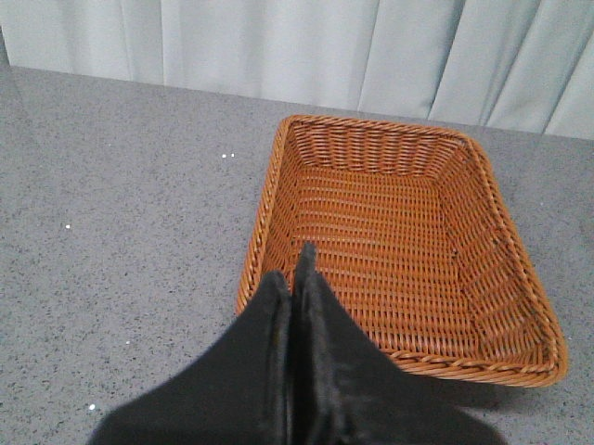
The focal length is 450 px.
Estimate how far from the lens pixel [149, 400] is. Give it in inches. Maybe 2.4 in.
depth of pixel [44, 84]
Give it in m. Around 0.710 m.
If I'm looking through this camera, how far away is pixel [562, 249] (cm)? Roughly 52.1 cm.
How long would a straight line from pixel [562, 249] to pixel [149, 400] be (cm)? Looks like 56.1 cm.
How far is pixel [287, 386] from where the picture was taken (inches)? 3.5 in, roughly.
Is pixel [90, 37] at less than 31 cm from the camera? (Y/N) N
